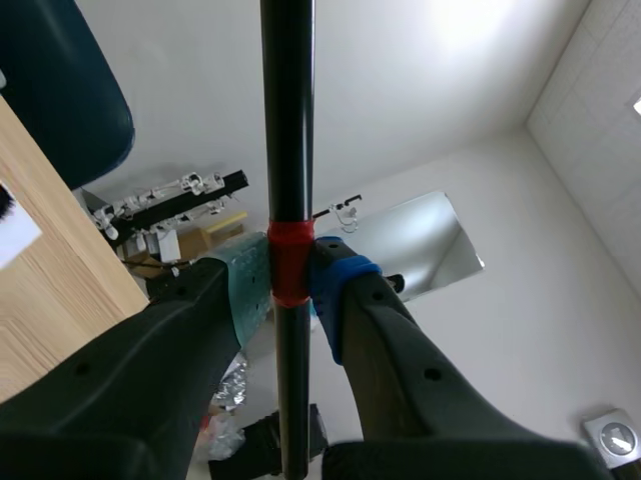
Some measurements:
measured depth of point (465, 286):
8.1 feet
measured depth of point (471, 76):
6.5 feet
Euclidean point (546, 415)–point (579, 76):
6.1 feet
depth at point (620, 424):
6.8 feet
which farther point (579, 76) vs point (597, 292):
point (597, 292)
